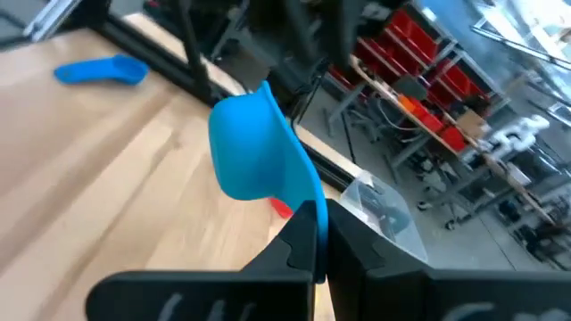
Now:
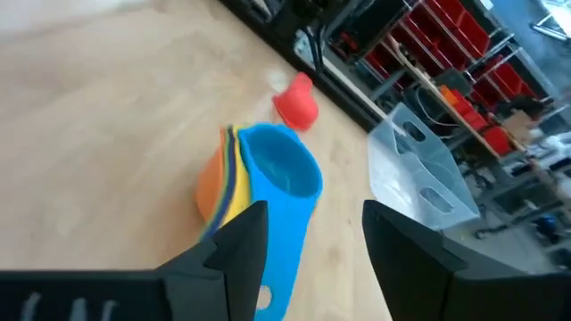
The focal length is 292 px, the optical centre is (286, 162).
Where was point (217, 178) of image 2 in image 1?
hidden
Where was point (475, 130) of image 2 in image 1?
[433, 132]
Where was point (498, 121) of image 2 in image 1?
[452, 121]
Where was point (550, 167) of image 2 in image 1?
[501, 159]
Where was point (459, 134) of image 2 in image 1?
[420, 136]
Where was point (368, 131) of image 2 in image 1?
[341, 192]
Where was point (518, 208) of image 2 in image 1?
[479, 197]
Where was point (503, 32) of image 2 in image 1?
[448, 39]
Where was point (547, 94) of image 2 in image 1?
[492, 90]
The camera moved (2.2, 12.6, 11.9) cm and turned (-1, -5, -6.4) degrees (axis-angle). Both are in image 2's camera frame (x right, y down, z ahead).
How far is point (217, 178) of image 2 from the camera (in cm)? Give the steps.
Match in image 1: hidden, so can't triangulate
Depth by eye ≈ 17.7 cm
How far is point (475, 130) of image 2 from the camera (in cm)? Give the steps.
Match in image 1: (433, 132)
Lens distortion: small
Corrected for the turn = (433, 132) rotated by (1, 5, 6.4) degrees = (470, 144)
Parallax in y = 144 - 130 = 14 px
Pixels from centre = 144 - 162 = -18 px
Depth = (focal length * move down - pixels from centre * move ahead) / parallax = (292 * 12.6 - (-18) * 11.9) / 14 = (3679.2 - (-214.2)) / 14 = 3893.4 / 14 = 278.1 cm
